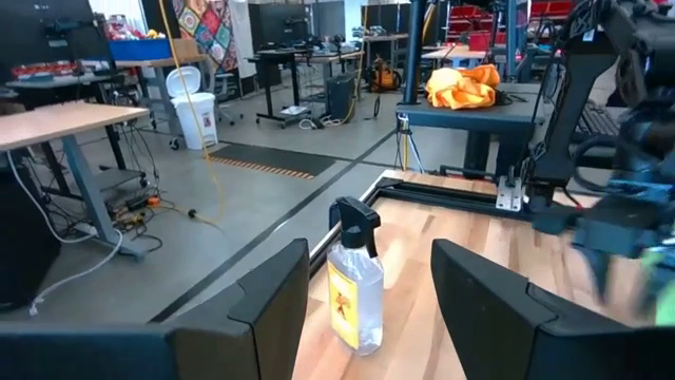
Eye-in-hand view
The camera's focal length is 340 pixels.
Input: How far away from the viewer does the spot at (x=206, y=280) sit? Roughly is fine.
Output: 6 feet
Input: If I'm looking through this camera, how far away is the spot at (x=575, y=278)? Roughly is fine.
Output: 2 feet
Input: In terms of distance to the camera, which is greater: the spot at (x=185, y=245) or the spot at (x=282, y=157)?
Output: the spot at (x=282, y=157)
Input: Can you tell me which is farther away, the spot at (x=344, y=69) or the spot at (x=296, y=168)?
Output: the spot at (x=344, y=69)
